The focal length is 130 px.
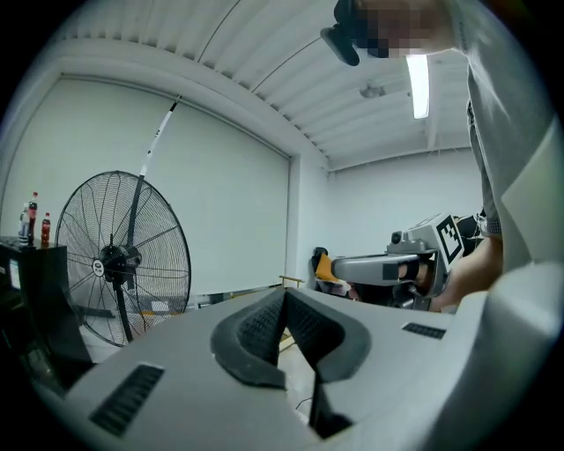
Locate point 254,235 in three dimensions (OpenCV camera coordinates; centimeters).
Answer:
(-32.2, 14.3, 151.6)

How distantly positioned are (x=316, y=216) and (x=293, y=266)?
2.882 feet

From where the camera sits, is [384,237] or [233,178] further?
[384,237]

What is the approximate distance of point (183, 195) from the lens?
3.366 feet

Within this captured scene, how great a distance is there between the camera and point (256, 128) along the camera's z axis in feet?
4.658

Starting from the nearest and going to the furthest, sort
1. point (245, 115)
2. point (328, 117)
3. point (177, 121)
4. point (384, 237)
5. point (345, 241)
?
1. point (177, 121)
2. point (245, 115)
3. point (328, 117)
4. point (384, 237)
5. point (345, 241)

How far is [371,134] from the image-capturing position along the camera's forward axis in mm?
1532

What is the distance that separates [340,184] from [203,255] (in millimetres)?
2386

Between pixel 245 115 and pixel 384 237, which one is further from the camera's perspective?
pixel 384 237

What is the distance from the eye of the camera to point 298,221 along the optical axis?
1.754m

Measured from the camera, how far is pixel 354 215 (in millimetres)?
2068

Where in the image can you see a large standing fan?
(122,256)

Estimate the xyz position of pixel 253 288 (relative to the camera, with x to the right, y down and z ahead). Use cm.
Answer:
(-33.8, 77.2, 145.8)

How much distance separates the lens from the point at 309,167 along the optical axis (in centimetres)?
201.0

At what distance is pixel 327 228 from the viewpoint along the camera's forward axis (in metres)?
2.303

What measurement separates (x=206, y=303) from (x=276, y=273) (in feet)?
3.014

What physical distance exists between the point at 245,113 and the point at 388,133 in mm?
1973

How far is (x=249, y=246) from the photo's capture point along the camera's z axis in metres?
1.464
